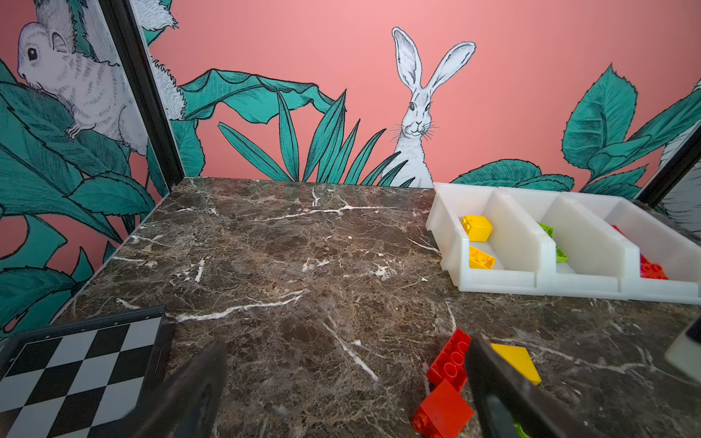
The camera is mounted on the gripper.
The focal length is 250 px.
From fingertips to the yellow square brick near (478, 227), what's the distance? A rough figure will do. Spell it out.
forty-one centimetres
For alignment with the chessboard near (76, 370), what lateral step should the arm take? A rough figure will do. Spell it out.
left twenty-three centimetres
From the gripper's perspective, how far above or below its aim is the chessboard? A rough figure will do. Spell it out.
down twelve centimetres
